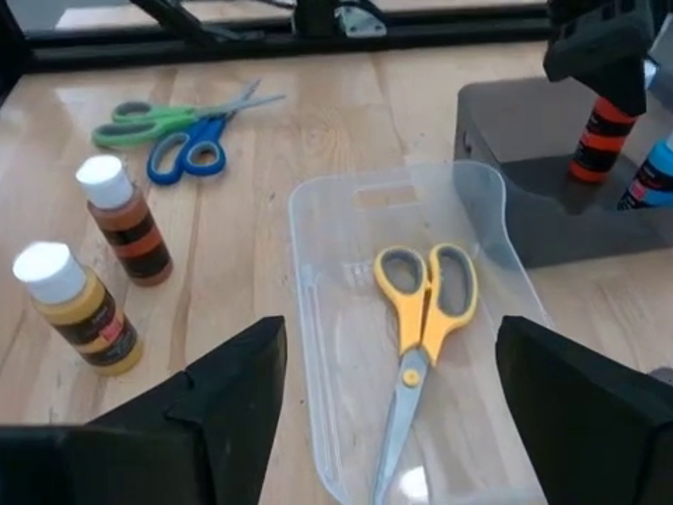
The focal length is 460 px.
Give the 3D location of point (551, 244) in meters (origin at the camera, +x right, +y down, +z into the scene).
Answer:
(0.154, -0.005, 0.318)

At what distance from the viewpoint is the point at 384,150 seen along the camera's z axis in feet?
1.43

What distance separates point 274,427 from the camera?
0.09 metres

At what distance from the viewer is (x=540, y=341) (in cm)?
8.6

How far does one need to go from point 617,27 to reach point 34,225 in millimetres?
445

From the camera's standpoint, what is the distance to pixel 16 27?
51.9 centimetres

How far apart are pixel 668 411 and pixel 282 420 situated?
23.9cm

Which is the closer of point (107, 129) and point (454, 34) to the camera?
point (107, 129)

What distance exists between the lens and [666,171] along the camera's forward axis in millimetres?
302

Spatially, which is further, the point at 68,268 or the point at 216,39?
the point at 216,39

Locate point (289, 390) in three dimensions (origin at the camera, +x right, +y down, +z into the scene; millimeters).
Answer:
(-29, 87, 283)

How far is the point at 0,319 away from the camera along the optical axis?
32.4cm

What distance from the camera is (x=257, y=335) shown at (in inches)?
3.59

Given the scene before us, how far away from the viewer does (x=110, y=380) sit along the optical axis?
29.1cm

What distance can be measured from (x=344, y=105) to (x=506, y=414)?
35.0cm

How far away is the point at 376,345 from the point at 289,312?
0.217 feet

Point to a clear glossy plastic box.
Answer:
[358, 267]
